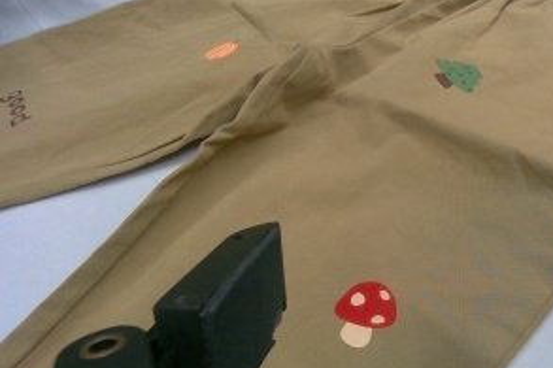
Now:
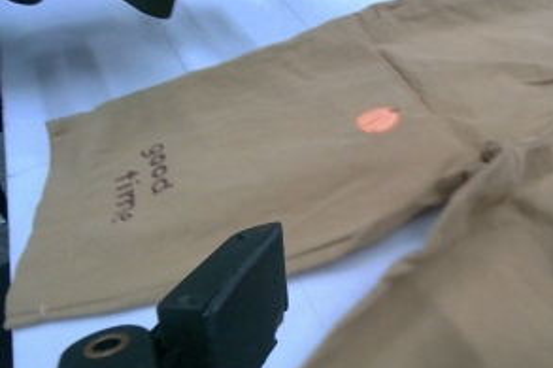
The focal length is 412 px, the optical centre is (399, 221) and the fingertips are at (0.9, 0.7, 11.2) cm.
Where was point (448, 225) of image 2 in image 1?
[255, 102]
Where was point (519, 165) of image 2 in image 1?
[326, 61]
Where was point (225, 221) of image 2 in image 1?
[81, 137]
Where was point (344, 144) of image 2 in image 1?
[190, 71]
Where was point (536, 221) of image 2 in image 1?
[348, 106]
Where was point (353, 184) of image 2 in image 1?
[196, 97]
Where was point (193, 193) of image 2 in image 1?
[50, 120]
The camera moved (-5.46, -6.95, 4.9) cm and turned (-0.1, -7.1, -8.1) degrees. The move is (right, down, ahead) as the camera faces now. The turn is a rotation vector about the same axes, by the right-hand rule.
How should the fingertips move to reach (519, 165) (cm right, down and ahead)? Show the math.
In image 1: (326, 61)
Lens distortion: small
Without the rotation = (326, 61) rotated by (0.1, 7.1, 8.1) degrees = (401, 57)
Disparity in x = 401 - 519 = -118 px
Pixels from centre = 401 - 399 = 2 px
Depth = (focal length · move right - pixels from centre · move ahead) / disparity = (412 · (-5.46) - 2 · 4.9) / (-118) = (-2249.52 - 9.8) / (-118) = -2259.32 / (-118) = 19.1 cm
Right of the camera = (x - centre x) · depth / focal length = (519 - 399) · 19.1 / 412 = 5.6 cm
Down from the camera = (y - centre y) · depth / focal length = (165 - 221) · 19.1 / 412 = -2.6 cm
Offset = (right, down, depth) - fingertips = (5.6, -2.6, 19.1) - (0.9, 0.7, 11.2) = (4.7, -3.3, 7.9) cm
Would closing now pinch that exact spot? no
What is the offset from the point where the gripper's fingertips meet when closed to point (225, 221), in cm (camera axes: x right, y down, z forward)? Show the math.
In image 1: (81, 137)
Lens distortion: small
Without the rotation = (81, 137) rotated by (0.1, 7.1, 8.1) degrees = (169, 106)
Disparity in y = 106 - 221 = -115 px
Pixels from centre = 106 - 221 = -115 px
Depth = (focal length · move down - pixels from centre · move ahead) / disparity = (412 · (-6.95) - (-115) · 4.9) / (-115) = (-2863.4 - (-563.5)) / (-115) = -2299.9 / (-115) = 20.0 cm
Right of the camera = (x - centre x) · depth / focal length = (225 - 399) · 20.0 / 412 = -8.4 cm
Down from the camera = (y - centre y) · depth / focal length = (221 - 221) · 20.0 / 412 = 0.0 cm
Offset = (right, down, depth) - fingertips = (-8.4, 0.0, 20.0) - (0.9, 0.7, 11.2) = (-9.3, -0.7, 8.8) cm
Would closing now pinch that exact spot? no
